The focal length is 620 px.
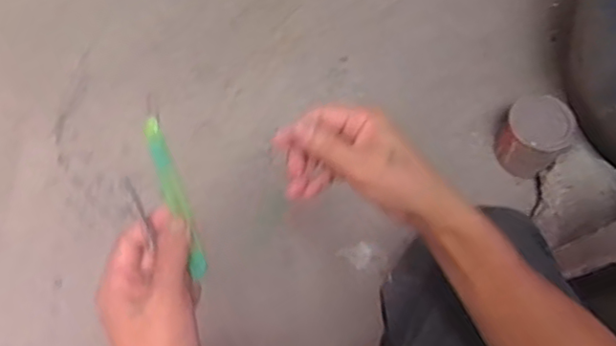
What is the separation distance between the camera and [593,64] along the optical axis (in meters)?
0.892

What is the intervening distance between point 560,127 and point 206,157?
0.587 meters

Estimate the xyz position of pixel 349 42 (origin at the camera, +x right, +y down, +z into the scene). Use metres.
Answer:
(0.080, -0.254, 1.189)

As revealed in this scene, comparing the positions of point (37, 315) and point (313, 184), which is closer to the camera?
point (313, 184)

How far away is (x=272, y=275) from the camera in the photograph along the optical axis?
38.84 inches

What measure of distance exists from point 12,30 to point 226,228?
24.66 inches

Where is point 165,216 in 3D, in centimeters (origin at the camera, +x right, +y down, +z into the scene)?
(-10.8, 3.2, 46.7)

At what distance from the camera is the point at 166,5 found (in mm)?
1206

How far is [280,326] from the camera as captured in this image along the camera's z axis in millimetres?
965

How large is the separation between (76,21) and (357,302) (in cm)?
77.8

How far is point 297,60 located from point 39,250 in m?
0.569

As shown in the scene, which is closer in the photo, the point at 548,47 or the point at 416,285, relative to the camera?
the point at 416,285

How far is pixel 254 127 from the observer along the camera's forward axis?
111.9 centimetres

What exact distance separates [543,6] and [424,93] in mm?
320

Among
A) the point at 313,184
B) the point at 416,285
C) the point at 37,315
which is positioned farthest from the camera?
the point at 37,315

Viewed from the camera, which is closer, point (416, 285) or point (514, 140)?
point (416, 285)

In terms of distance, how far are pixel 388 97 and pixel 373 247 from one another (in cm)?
28.8

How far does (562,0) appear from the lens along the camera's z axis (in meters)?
1.203

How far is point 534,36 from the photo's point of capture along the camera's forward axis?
1.182 m

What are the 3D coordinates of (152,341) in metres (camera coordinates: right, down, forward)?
(-0.105, 0.113, 0.423)

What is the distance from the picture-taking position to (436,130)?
1093 millimetres

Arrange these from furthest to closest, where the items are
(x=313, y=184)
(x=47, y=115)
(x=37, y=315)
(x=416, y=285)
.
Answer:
(x=47, y=115) → (x=37, y=315) → (x=416, y=285) → (x=313, y=184)

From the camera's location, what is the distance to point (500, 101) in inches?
43.75
